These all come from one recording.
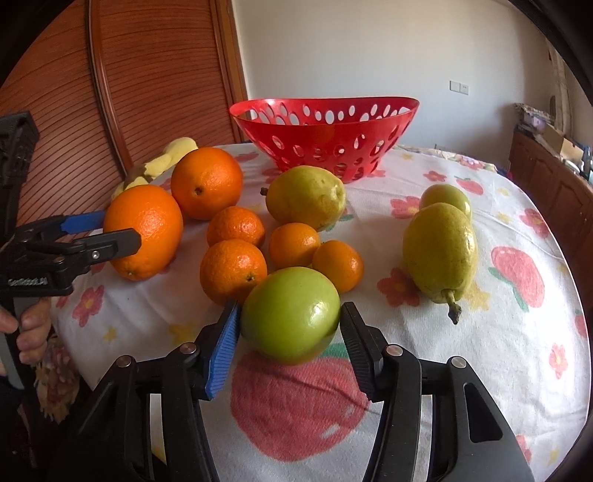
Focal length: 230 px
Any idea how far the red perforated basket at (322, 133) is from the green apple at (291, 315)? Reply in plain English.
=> The distance of the red perforated basket at (322, 133) from the green apple at (291, 315) is about 6.2 inches.
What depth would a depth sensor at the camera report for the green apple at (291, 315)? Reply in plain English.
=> Measured from the camera, the green apple at (291, 315) is 3.6 inches away.
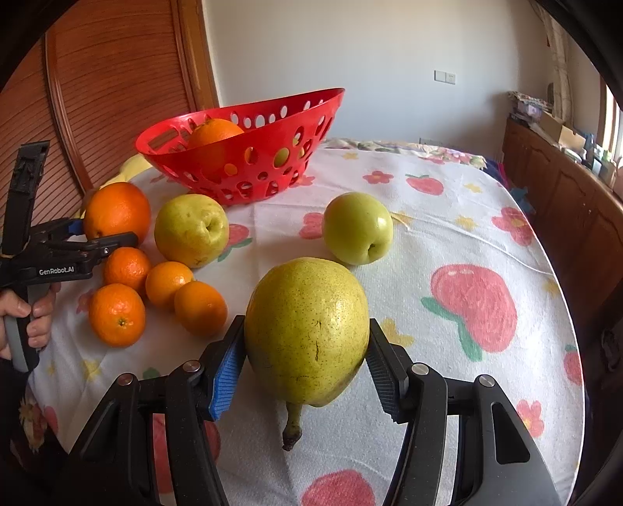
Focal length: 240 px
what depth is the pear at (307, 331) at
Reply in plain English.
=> In camera coordinates, the pear at (307, 331) has a depth of 3.3 inches.
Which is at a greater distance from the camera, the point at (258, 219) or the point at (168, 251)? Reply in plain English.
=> Checking the point at (258, 219) against the point at (168, 251), the farther from the camera turns out to be the point at (258, 219).
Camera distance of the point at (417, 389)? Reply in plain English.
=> The camera is separated from the point at (417, 389) by 2.6 inches.
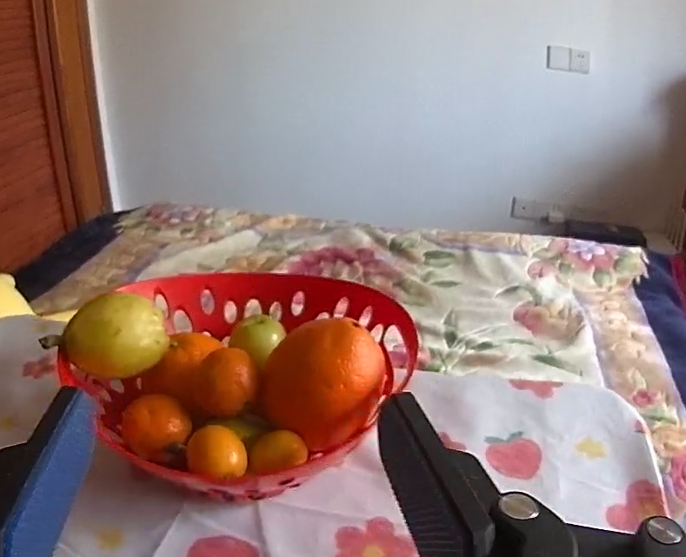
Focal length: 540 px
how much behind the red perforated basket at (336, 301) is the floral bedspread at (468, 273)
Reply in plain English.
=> From the camera, the floral bedspread at (468, 273) is more distant than the red perforated basket at (336, 301) by 30.5 inches.
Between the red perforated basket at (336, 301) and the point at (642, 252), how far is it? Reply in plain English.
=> The segment joining the point at (642, 252) and the red perforated basket at (336, 301) has a length of 45.3 inches.
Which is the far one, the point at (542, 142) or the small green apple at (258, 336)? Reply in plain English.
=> Comparing the small green apple at (258, 336) and the point at (542, 142), the more distant object is the point at (542, 142).
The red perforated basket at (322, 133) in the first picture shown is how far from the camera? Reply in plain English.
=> In camera coordinates, the red perforated basket at (322, 133) in the first picture shown has a depth of 7.1 inches.
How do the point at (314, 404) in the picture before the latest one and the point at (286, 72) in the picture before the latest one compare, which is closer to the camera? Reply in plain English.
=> Weighing the point at (314, 404) in the picture before the latest one against the point at (286, 72) in the picture before the latest one for camera distance, the nearer is the point at (314, 404) in the picture before the latest one.
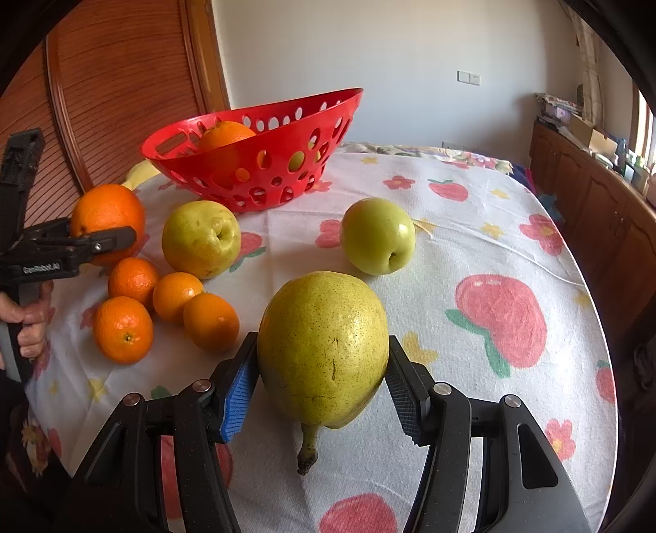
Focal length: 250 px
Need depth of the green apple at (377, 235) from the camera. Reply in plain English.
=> The green apple at (377, 235) appears at a camera distance of 5.7 inches.
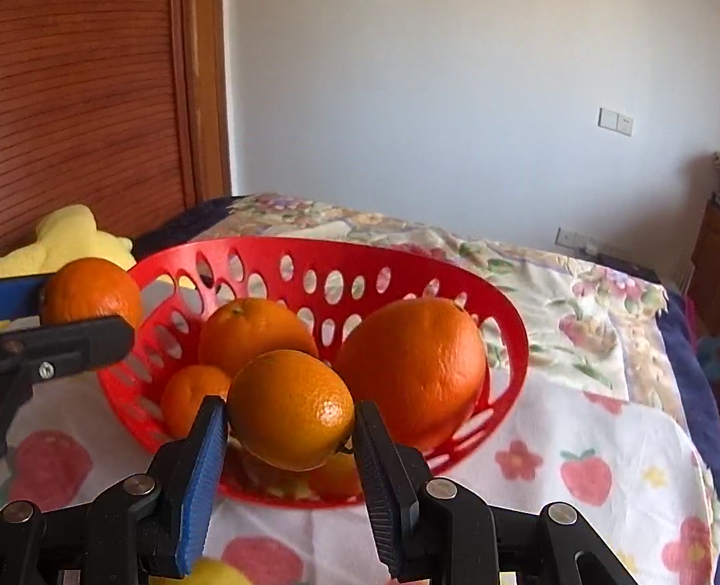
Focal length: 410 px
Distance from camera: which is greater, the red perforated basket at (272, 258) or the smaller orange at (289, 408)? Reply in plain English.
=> Comparing the smaller orange at (289, 408) and the red perforated basket at (272, 258), the more distant object is the red perforated basket.
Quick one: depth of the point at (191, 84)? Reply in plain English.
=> The distance from the camera to the point at (191, 84) is 40.9 inches.
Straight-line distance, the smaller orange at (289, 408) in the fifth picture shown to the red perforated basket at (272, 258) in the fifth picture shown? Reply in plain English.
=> The direct distance between the smaller orange at (289, 408) in the fifth picture shown and the red perforated basket at (272, 258) in the fifth picture shown works out to 9.3 inches.
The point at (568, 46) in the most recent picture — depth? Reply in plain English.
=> The point at (568, 46) in the most recent picture appears at a camera distance of 55.2 inches.
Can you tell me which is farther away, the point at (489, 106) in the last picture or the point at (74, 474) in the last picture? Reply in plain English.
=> Between the point at (489, 106) in the last picture and the point at (74, 474) in the last picture, the more distant from the lens is the point at (489, 106) in the last picture.
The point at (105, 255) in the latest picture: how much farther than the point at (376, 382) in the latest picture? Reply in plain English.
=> The point at (105, 255) in the latest picture sits deeper in the scene than the point at (376, 382) in the latest picture, by 16.0 inches.
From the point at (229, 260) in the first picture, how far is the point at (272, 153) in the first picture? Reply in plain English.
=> A straight line from the point at (229, 260) in the first picture to the point at (272, 153) in the first picture would be 6.0 inches long.
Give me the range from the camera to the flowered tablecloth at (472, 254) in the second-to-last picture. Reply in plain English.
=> The flowered tablecloth at (472, 254) in the second-to-last picture is at a depth of 7.0 inches.
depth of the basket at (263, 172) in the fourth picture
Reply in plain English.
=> The camera sees the basket at (263, 172) in the fourth picture at a depth of 7.3 inches.
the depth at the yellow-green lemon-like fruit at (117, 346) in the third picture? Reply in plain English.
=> The yellow-green lemon-like fruit at (117, 346) in the third picture is at a depth of 12.6 inches.
